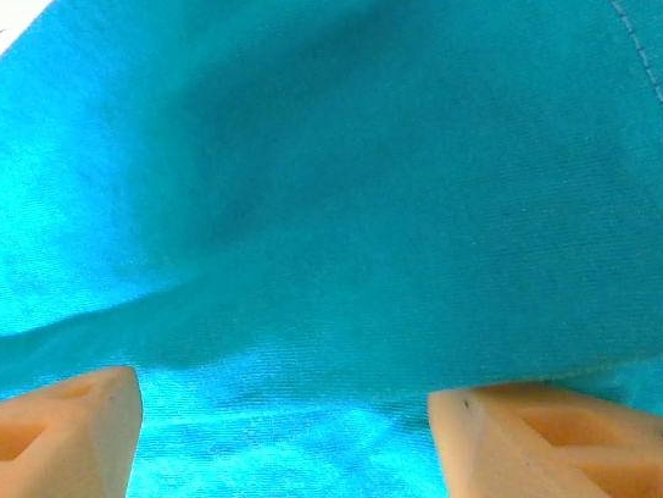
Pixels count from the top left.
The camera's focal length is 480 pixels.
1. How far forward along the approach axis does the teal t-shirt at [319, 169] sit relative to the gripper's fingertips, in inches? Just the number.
0.8
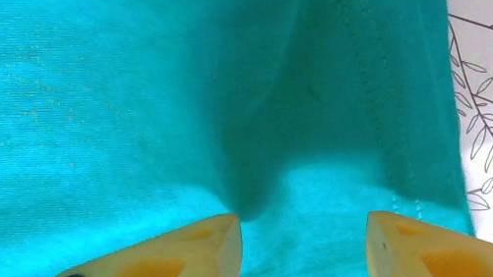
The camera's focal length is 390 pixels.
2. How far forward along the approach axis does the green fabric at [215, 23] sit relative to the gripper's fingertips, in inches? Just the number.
1.1
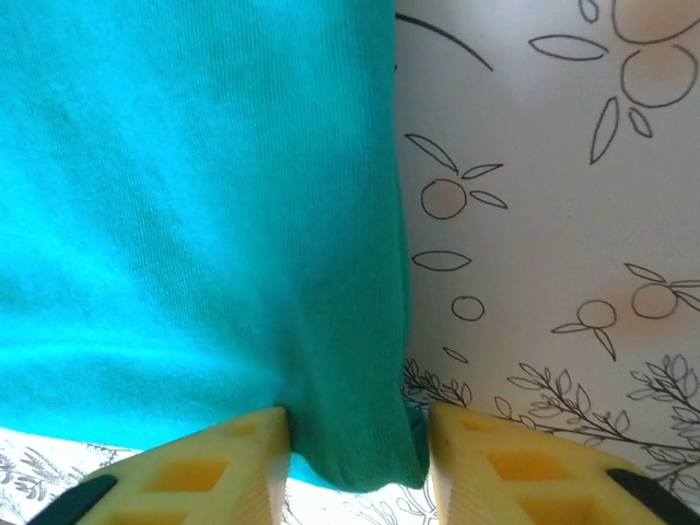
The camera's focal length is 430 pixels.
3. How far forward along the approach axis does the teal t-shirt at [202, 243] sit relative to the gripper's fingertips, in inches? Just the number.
1.0
